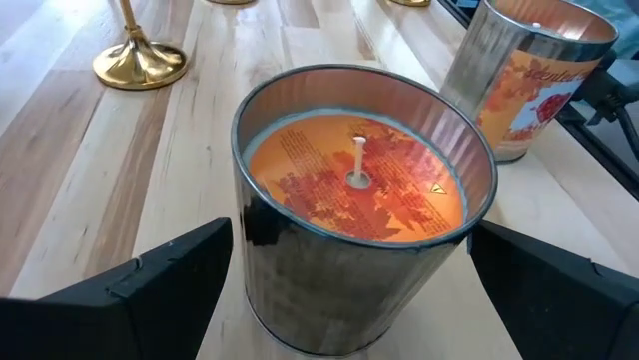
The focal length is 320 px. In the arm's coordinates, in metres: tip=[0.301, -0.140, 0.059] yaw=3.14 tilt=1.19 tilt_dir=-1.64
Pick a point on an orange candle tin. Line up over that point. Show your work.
Orange candle tin: pixel (359, 200)
Spot straight below the gripper: (351, 239)
Error right in the picture ~ 0.000 m
Error up in the picture ~ 0.003 m
Picture right, in the arm's axes = (cos(yaw), sin(yaw)) = (cos(3.14), sin(3.14)) = (-1.000, 0.002)
Picture up, in the arm's axes = (-sin(yaw), cos(yaw)) = (-0.002, -1.000)
Move = error right * picture right + error up * picture up = 0.000 * (-1.000, 0.002) + 0.003 * (-0.002, -1.000) = (0.000, -0.003) m
Target = tip + move = (0.301, -0.140) + (0.000, -0.003) = (0.301, -0.143) m
Length of the move = sqrt(0.000**2 + (-0.003)**2) = 0.003 m
Lined up before the move (within 0.02 m)? 0.003 < 0.02, so yes
